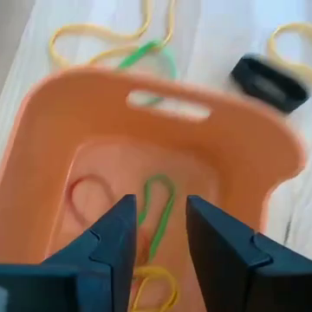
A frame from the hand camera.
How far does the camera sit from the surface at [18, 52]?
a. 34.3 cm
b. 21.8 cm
b

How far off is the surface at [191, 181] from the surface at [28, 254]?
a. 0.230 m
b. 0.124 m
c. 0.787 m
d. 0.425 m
b

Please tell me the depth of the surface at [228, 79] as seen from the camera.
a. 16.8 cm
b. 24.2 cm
b

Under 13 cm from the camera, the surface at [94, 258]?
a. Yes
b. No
a

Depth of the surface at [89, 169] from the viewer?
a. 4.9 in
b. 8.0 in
b

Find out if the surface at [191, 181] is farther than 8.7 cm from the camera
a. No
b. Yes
b

